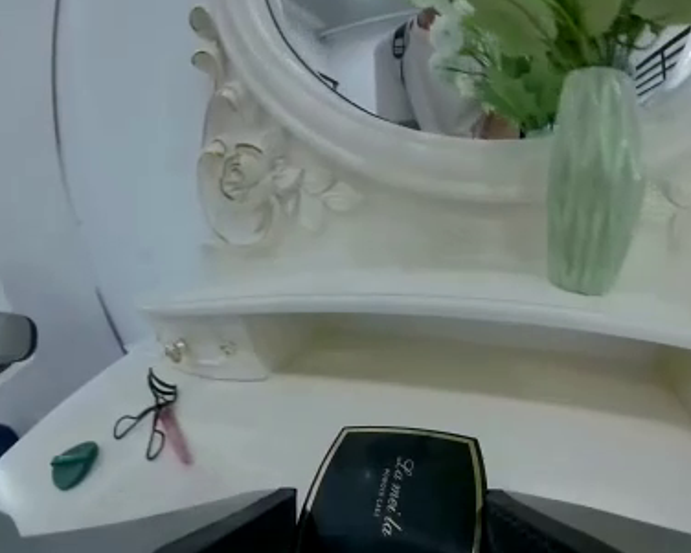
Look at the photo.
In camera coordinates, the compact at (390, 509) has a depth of 7.7 centimetres.
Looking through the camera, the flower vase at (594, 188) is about 11.0 centimetres away.
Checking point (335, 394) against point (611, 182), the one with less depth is point (611, 182).
